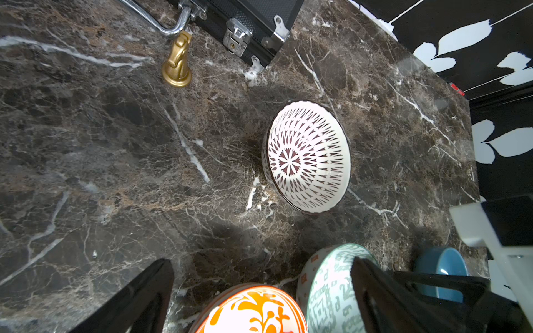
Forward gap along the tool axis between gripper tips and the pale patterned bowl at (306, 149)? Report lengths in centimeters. 14.6 cm
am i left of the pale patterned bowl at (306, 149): yep
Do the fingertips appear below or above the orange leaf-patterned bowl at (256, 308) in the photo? above
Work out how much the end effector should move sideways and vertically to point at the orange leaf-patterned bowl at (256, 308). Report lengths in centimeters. 0.4 cm to the left / 8.5 cm down
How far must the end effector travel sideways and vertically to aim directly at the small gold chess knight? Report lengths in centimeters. 8.3 cm to the left / 7.8 cm up
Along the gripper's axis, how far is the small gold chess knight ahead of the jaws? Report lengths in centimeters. 13.6 cm
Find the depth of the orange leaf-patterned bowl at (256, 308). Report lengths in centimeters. 15.6 cm
